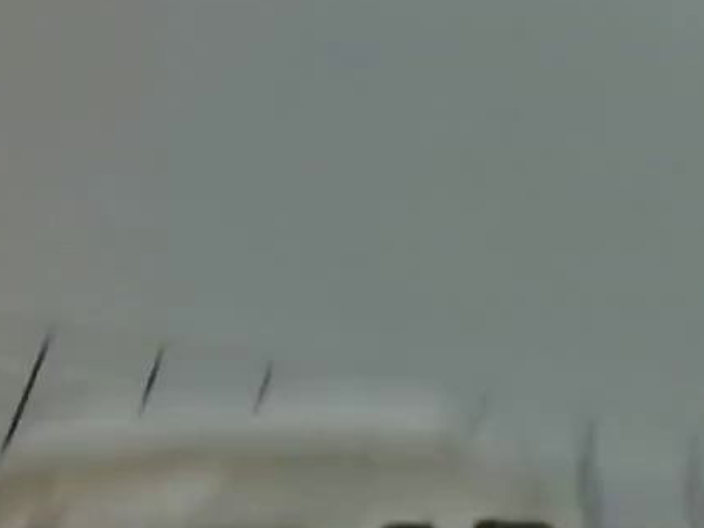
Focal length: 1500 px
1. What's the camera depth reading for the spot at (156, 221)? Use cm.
54.3 centimetres
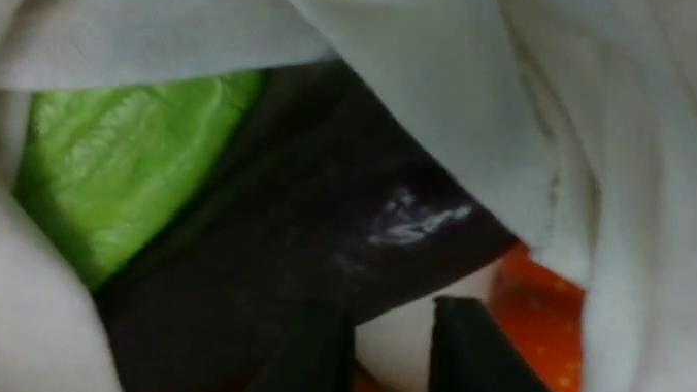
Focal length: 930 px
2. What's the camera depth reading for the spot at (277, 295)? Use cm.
20.6 centimetres
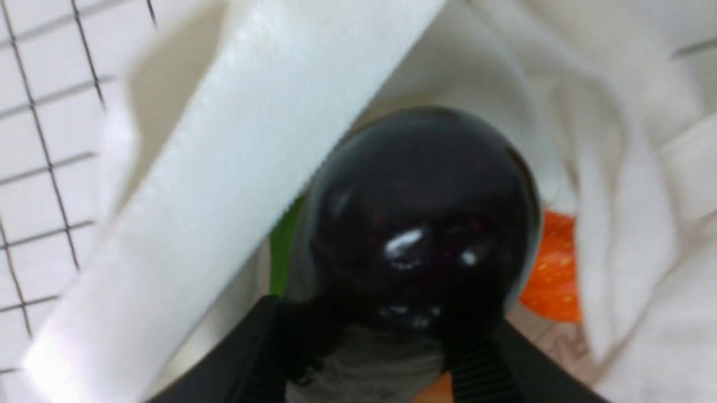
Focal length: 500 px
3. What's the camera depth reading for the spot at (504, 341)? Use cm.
9.2 centimetres
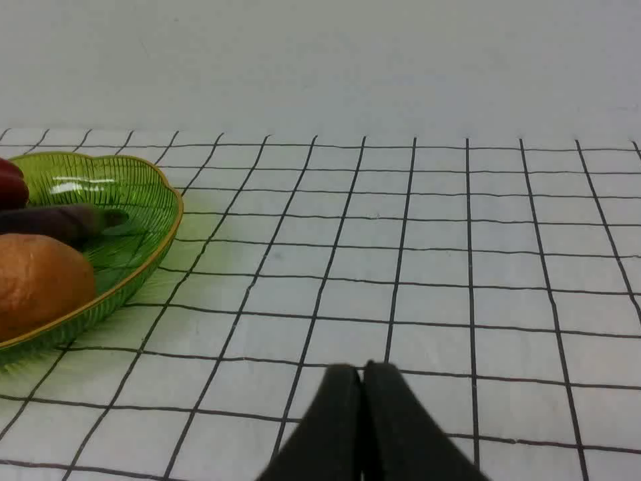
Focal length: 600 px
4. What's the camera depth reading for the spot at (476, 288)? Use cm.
39.4 centimetres
